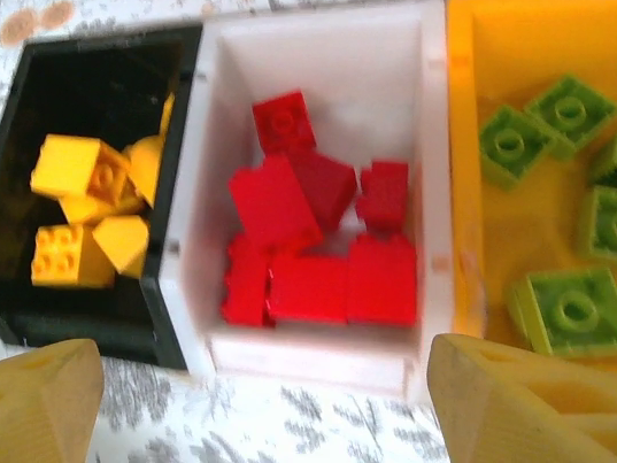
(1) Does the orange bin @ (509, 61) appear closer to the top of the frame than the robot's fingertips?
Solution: Yep.
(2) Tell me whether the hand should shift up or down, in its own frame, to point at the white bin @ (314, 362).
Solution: To aim directly at the white bin @ (314, 362), the end effector must shift, in its own frame, down.
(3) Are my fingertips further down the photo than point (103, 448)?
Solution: Nope.
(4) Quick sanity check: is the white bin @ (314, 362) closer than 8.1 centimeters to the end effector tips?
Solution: Nope.
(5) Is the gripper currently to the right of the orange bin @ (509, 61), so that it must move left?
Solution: Nope.
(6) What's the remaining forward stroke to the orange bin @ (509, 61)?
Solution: That'd be 15.5 centimeters.
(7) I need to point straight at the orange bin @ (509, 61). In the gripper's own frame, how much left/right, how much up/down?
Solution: It's 12.3 centimeters right and 3.5 centimeters up in the gripper's frame.
